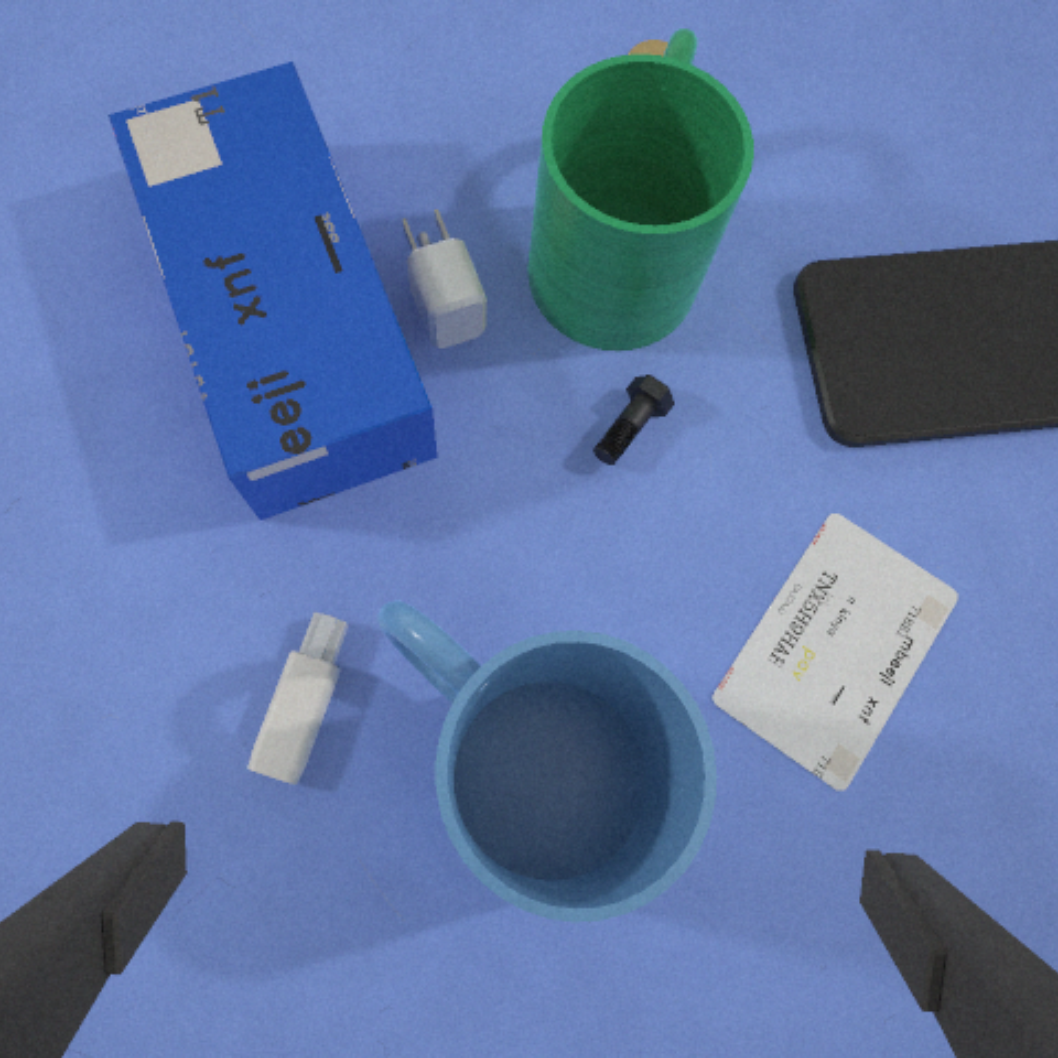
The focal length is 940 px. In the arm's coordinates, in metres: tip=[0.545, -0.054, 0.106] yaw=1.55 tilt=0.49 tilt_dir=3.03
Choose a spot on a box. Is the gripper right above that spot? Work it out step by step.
Box: at (274, 292)
Where the gripper would land: (493, 827)
Gap right in the image: about -0.082 m
Gap up in the image: about 0.168 m
Image right, in the arm's axes = (cos(yaw), sin(yaw)) = (cos(1.55), sin(1.55)) = (0.021, 1.000)
Image up, in the arm's axes = (-sin(yaw), cos(yaw)) = (-1.000, 0.021)
Move = gap right * image right + gap up * image up = -0.082 * (0.021, 1.000) + 0.168 * (-1.000, 0.021) = (-0.170, -0.078) m
Target = tip + move = (0.545, -0.054) + (-0.170, -0.078) = (0.375, -0.132) m
Distance to move = sqrt((-0.170)^2 + (-0.078)^2) = 0.187 m
Lined up (within 0.02 m)? 0.187 >= 0.02, so no
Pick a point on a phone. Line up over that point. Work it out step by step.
Phone: at (1008, 338)
Where the gripper would land: (493, 827)
Gap right in the image: about 0.190 m
Gap up in the image: about 0.187 m
Image right, in the arm's axes = (cos(yaw), sin(yaw)) = (cos(1.55), sin(1.55)) = (0.021, 1.000)
Image up, in the arm's axes = (-sin(yaw), cos(yaw)) = (-1.000, 0.021)
Move = gap right * image right + gap up * image up = 0.190 * (0.021, 1.000) + 0.187 * (-1.000, 0.021) = (-0.183, 0.194) m
Target = tip + move = (0.545, -0.054) + (-0.183, 0.194) = (0.362, 0.140) m
Distance to move = sqrt((-0.183)^2 + 0.194^2) = 0.267 m
Lined up before the move (within 0.02 m)? 0.267 >= 0.02, so no
